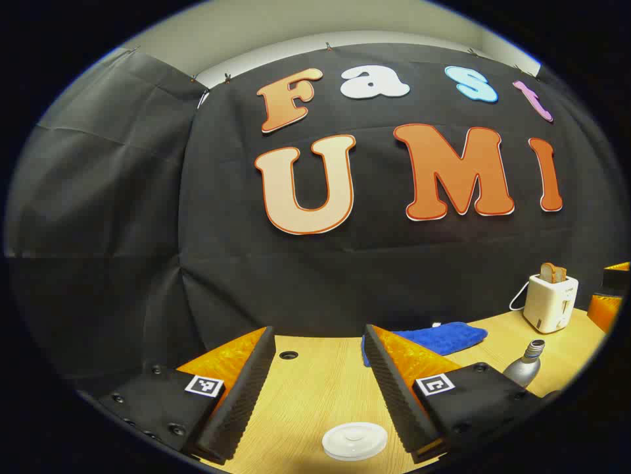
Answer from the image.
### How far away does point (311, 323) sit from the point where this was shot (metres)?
0.633 m

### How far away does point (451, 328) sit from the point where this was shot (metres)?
0.477 m

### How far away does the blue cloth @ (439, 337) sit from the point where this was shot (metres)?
0.454 m

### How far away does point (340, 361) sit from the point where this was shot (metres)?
0.469 m

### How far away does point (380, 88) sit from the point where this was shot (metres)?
0.509 m

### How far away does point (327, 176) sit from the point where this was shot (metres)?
0.577 m

